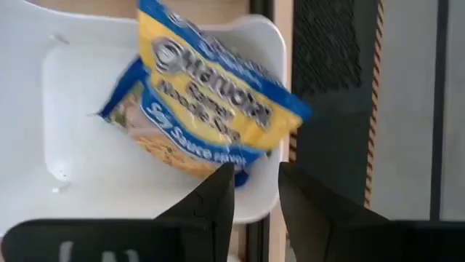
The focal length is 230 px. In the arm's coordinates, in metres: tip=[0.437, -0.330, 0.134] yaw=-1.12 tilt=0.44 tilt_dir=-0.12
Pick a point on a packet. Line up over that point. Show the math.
Packet: at (199, 104)
Where the gripper would land: (230, 158)
Gap right in the picture ≈ -0.023 m
Gap up in the picture ≈ 0.038 m
Picture right, in the arm's axes = (cos(yaw), sin(yaw)) = (cos(-1.12), sin(-1.12)) = (0.436, -0.900)
Picture up, in the arm's axes = (-sin(yaw), cos(yaw)) = (0.900, 0.436)
Move = gap right × picture right + gap up × picture up = -0.023 × (0.436, -0.900) + 0.038 × (0.900, 0.436) = (0.024, 0.037) m
Target = tip + move = (0.437, -0.330) + (0.024, 0.037) = (0.461, -0.293) m
Distance to move = √(0.024² + 0.037²) = 0.044 m
Lined up to begin with (within 0.02 m)? 0.044 ≥ 0.02, so no
